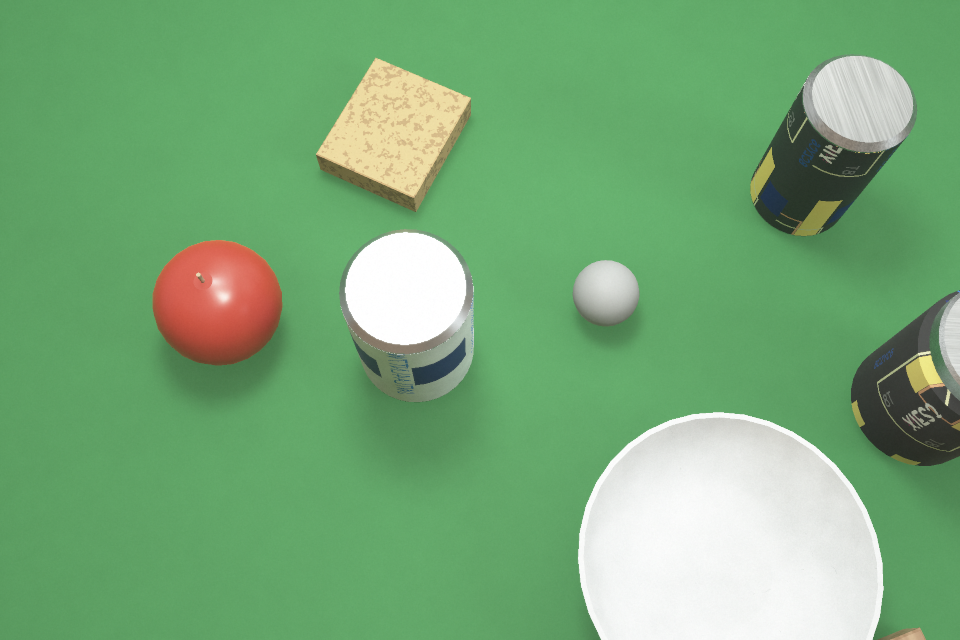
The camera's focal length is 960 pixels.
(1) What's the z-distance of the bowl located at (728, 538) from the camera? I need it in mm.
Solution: Around 583 mm
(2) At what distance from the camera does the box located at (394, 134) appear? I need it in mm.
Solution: Around 656 mm
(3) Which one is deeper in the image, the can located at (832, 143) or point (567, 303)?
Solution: Point (567, 303)
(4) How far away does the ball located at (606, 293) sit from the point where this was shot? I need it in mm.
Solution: Around 597 mm
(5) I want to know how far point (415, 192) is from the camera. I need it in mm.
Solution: Around 641 mm
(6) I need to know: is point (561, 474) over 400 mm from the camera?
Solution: Yes
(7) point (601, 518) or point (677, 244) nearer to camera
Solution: Point (601, 518)
